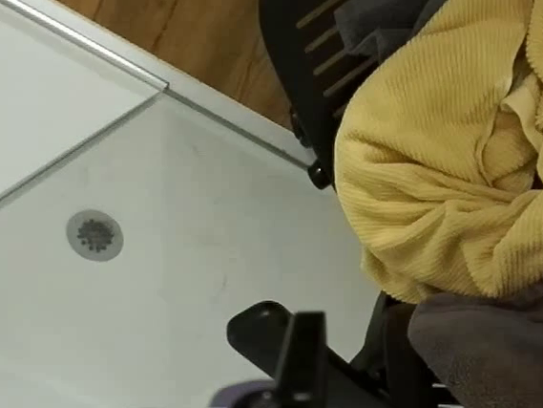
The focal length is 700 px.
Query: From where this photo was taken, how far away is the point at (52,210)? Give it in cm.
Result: I'd estimate 85.4 cm.
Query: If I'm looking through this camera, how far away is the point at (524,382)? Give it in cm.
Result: That's 55.6 cm.
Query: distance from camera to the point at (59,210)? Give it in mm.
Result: It's roughly 864 mm from the lens.
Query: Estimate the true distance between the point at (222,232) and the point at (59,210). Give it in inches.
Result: Roughly 22.3 in.
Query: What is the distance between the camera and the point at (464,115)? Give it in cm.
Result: It's about 73.8 cm away.
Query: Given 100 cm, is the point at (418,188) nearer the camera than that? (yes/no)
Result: yes
